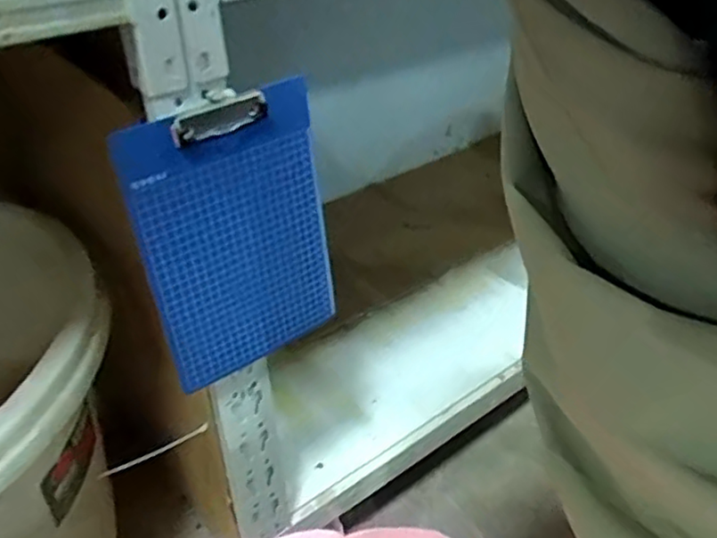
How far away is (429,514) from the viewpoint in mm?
1104

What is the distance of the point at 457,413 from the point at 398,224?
1.581 ft

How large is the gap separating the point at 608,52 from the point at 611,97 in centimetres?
1.6

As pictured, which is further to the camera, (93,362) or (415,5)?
(415,5)

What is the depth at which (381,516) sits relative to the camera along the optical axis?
110.9 centimetres

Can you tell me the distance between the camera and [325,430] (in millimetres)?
1050

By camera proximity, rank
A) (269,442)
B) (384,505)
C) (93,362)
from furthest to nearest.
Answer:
1. (384,505)
2. (269,442)
3. (93,362)

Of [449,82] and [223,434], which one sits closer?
[223,434]

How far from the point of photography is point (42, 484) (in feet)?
2.376

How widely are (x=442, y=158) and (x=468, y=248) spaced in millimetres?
231

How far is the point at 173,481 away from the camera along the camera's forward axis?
1105 millimetres

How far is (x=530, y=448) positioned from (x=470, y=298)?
298 millimetres

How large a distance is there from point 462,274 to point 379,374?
28.9 cm

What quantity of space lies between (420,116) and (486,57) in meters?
0.284

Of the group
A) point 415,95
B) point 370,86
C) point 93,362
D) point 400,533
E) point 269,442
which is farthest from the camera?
point 415,95

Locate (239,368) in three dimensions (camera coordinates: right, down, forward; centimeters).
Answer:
(-13.4, 11.1, 72.3)

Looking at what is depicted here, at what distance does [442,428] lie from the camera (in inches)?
42.78

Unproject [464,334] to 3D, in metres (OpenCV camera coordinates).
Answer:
(0.196, 0.121, 1.192)

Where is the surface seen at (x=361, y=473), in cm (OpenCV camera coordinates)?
(0.4, 32.2, 101.8)

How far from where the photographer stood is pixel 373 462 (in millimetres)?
1035

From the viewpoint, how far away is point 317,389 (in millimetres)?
1102

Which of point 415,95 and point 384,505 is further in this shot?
point 415,95

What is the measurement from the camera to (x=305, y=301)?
74.6 centimetres
